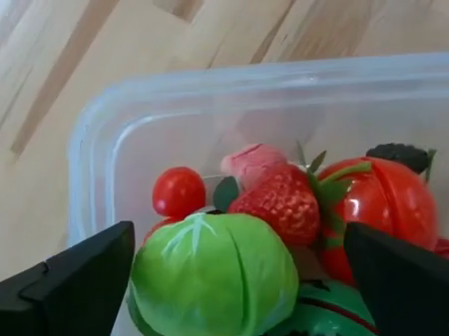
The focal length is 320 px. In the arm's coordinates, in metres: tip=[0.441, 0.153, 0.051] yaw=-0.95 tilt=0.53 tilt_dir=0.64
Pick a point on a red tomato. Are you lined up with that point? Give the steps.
Red tomato: at (179, 198)
Going straight down, the gripper lands at: (247, 239)
Offset right in the image ~ -0.028 m
Offset up in the image ~ 0.018 m
Image right, in the arm's axes = (cos(yaw), sin(yaw)) = (cos(-0.95), sin(-0.95)) = (0.582, -0.813)
Image up, in the arm's axes = (-sin(yaw), cos(yaw)) = (0.813, 0.582)
Move = offset right * image right + offset up * image up = -0.028 * (0.582, -0.813) + 0.018 * (0.813, 0.582) = (-0.002, 0.033) m
Target = tip + move = (0.441, 0.153) + (-0.002, 0.033) = (0.439, 0.186) m
Length of the move = sqrt((-0.002)**2 + 0.033**2) = 0.033 m
Lined up (within 0.02 m)? 0.033 >= 0.02, so no
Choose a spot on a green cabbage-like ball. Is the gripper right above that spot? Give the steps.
Green cabbage-like ball: at (214, 272)
Going straight down, the gripper lands at: (247, 239)
Offset right in the image ~ -0.011 m
Offset up in the image ~ -0.009 m
Image right, in the arm's axes = (cos(yaw), sin(yaw)) = (cos(-0.95), sin(-0.95)) = (0.582, -0.813)
Image up, in the arm's axes = (-sin(yaw), cos(yaw)) = (0.813, 0.582)
Move = offset right * image right + offset up * image up = -0.011 * (0.582, -0.813) + (-0.009) * (0.813, 0.582) = (-0.014, 0.004) m
Target = tip + move = (0.441, 0.153) + (-0.014, 0.004) = (0.427, 0.157) m
Length of the move = sqrt((-0.014)**2 + 0.004**2) = 0.015 m
Lined up (within 0.02 m)? 0.015 < 0.02, so yes
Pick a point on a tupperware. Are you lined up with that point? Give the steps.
Tupperware: at (447, 103)
Going straight down, the gripper lands at: (247, 239)
Offset right in the image ~ 0.116 m
Offset up in the image ~ 0.073 m
Image right, in the arm's axes = (cos(yaw), sin(yaw)) = (cos(-0.95), sin(-0.95)) = (0.582, -0.813)
Image up, in the arm's axes = (-sin(yaw), cos(yaw)) = (0.813, 0.582)
Move = offset right * image right + offset up * image up = 0.116 * (0.582, -0.813) + 0.073 * (0.813, 0.582) = (0.127, -0.052) m
Target = tip + move = (0.441, 0.153) + (0.127, -0.052) = (0.568, 0.101) m
Length of the move = sqrt(0.127**2 + (-0.052)**2) = 0.137 m
Lined up (within 0.02 m)? 0.137 >= 0.02, so no
